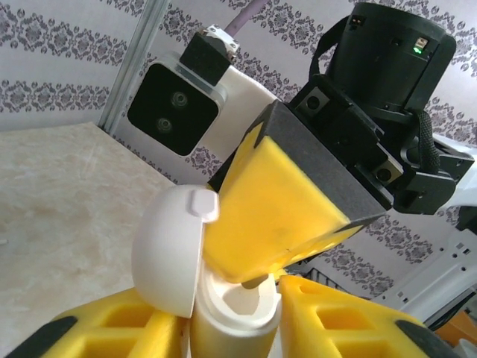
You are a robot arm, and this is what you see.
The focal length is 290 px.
The longest side of the lid is approximately 3.1 cm.
Measured from the camera, the white case is 6.6 cm away.
Measured from the camera, the lid is 6.4 cm away.
